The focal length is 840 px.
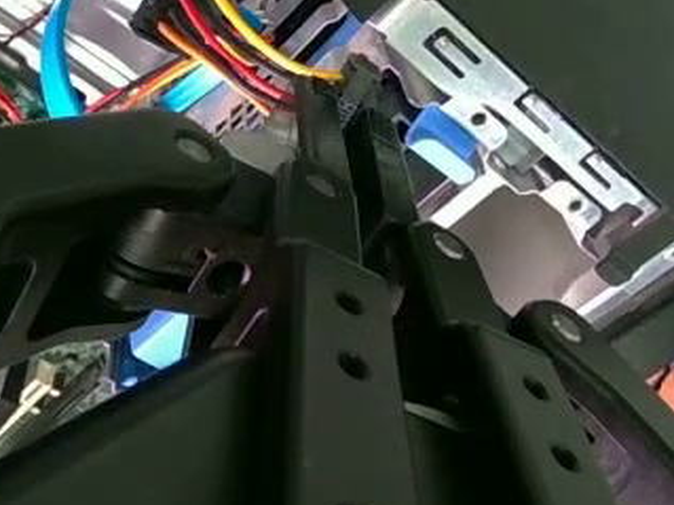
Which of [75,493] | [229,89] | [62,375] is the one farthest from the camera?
[62,375]

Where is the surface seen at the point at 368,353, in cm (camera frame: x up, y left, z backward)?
(-1.0, -0.3, -8.9)

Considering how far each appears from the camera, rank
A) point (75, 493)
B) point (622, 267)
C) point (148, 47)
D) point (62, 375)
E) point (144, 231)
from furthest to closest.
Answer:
1. point (62, 375)
2. point (148, 47)
3. point (622, 267)
4. point (144, 231)
5. point (75, 493)

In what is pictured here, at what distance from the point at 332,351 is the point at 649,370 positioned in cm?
15.1

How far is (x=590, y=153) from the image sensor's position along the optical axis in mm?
179

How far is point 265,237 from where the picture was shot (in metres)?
0.115

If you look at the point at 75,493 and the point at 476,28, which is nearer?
the point at 75,493

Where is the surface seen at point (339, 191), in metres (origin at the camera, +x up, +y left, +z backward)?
(0.010, 0.000, -0.130)

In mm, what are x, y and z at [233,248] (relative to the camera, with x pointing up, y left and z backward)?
(1, 15, -121)

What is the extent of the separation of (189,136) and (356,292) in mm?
38

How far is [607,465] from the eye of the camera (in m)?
0.115

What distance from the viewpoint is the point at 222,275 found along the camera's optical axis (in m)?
0.123

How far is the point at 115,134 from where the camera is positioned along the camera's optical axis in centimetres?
10.6

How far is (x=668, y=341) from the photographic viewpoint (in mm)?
210

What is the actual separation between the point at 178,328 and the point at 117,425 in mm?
139

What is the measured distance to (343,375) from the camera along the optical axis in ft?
0.276

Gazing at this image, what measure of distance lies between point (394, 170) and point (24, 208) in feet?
0.264

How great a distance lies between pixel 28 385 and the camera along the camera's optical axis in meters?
0.400

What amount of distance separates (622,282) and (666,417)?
91 millimetres

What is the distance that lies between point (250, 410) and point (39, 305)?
39mm

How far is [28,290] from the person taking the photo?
0.098m

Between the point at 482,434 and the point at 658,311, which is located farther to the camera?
the point at 658,311

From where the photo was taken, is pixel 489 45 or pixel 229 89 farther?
pixel 229 89
